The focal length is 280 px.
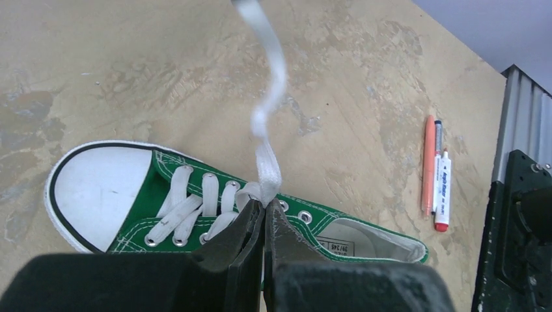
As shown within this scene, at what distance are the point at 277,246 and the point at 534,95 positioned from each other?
2.040 feet

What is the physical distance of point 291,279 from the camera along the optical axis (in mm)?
31

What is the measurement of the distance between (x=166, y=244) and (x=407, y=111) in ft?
1.06

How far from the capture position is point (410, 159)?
333 millimetres

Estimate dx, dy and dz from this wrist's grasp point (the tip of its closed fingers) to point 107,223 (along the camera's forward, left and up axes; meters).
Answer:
(0.025, 0.101, -0.015)

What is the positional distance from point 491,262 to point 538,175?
0.18 metres

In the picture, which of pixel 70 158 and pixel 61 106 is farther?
pixel 61 106

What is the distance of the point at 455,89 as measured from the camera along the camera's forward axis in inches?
16.55

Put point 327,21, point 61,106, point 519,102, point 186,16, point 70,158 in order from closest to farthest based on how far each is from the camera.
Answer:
1. point 70,158
2. point 61,106
3. point 186,16
4. point 327,21
5. point 519,102

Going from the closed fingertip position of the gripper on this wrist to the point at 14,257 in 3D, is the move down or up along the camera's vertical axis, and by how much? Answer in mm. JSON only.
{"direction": "down", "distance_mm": 39}

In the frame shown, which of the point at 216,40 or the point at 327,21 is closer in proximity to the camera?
the point at 216,40

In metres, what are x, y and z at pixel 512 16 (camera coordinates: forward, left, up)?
(0.439, -0.368, 0.226)

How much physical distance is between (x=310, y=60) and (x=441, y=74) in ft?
0.75

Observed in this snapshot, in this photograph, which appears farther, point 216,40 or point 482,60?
point 482,60

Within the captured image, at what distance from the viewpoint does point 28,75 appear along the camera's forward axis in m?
0.22

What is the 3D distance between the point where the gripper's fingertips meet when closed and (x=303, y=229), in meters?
0.05

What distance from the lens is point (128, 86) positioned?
0.25 m

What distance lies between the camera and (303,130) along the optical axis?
29.3cm

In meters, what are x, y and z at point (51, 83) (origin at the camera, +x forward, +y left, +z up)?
(0.225, 0.186, 0.061)

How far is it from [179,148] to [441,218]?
0.28 meters

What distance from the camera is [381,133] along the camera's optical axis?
33.2 cm

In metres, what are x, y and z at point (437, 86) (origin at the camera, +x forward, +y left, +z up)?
(0.407, -0.231, 0.106)

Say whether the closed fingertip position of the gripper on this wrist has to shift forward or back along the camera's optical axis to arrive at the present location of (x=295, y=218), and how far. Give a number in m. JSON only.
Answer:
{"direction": "forward", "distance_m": 0.038}

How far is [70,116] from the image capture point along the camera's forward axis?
22.0 cm

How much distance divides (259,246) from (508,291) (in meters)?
0.35

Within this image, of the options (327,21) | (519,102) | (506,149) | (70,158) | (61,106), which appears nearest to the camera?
(70,158)

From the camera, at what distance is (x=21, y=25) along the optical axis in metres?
0.23
